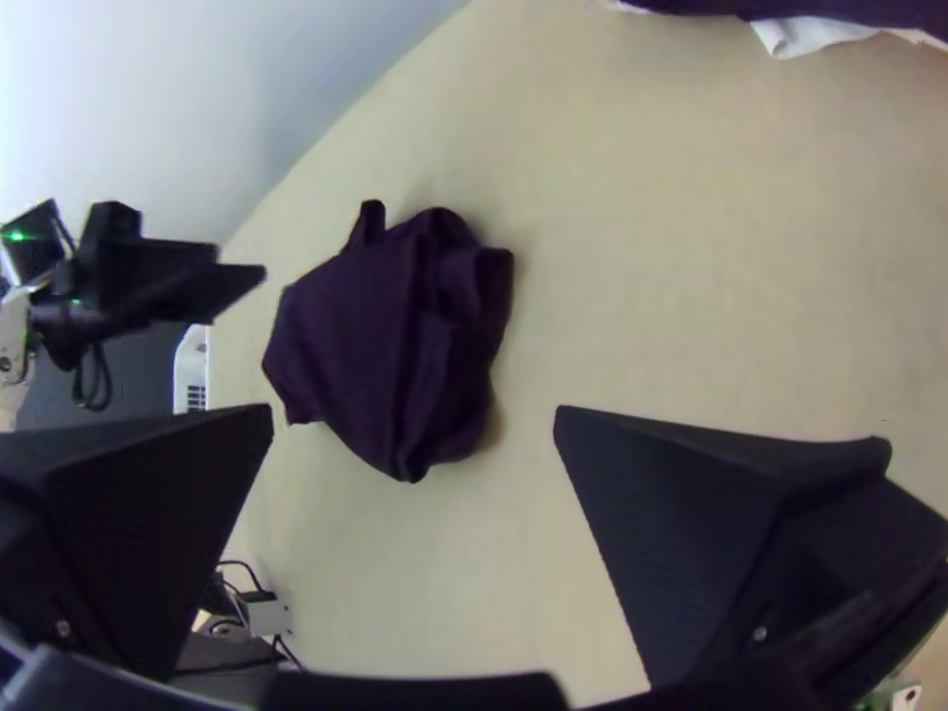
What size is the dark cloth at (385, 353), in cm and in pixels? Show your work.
Real size ≈ 21.2 cm
Edges: (356, 454), (427, 211)
Size in the image = √((427 − 356)² + (454 − 211)²) = 253 px
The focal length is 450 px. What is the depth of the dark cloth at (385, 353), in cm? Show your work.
Distance from the camera = focal length × real size / size in the image = 450 × 21.2 / 253 = 37.7 cm
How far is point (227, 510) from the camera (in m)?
0.08
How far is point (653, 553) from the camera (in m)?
0.06
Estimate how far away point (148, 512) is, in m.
0.06
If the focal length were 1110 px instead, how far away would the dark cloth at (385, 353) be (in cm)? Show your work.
Distance from the camera = focal length × real size / size in the image = 1110 × 21.2 / 253 = 93.0 cm
